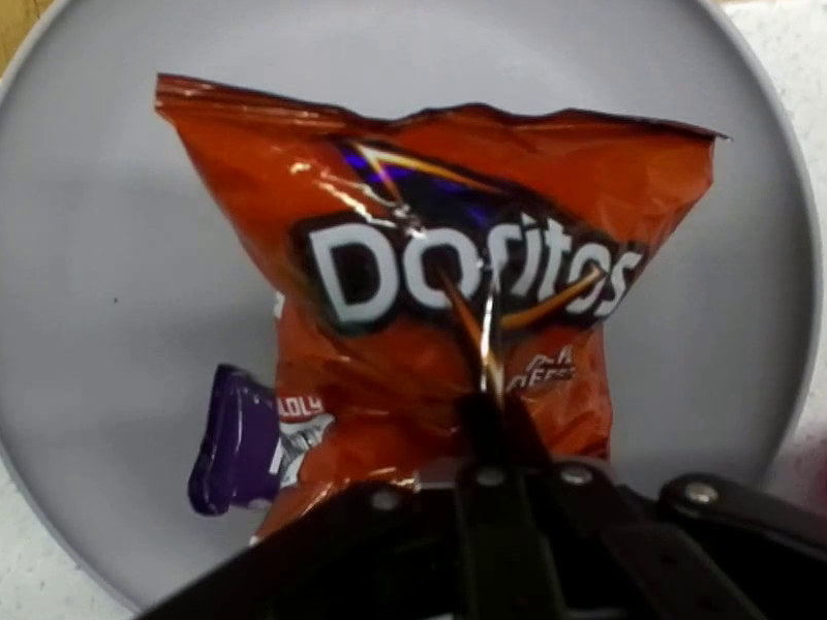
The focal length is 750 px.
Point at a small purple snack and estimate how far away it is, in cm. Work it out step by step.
Pixel: (234, 476)
Edges: (227, 509), (258, 383)
Size in the image = sqrt((258 - 227)^2 + (509 - 383)^2) = 130 px
Actual size: about 4.2 cm
Distance from the camera = focal length * actual size / size in the image = 750 * 4.2 / 130 = 24.2 cm
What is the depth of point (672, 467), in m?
0.25
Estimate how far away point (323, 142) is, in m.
0.13
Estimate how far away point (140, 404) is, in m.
0.26
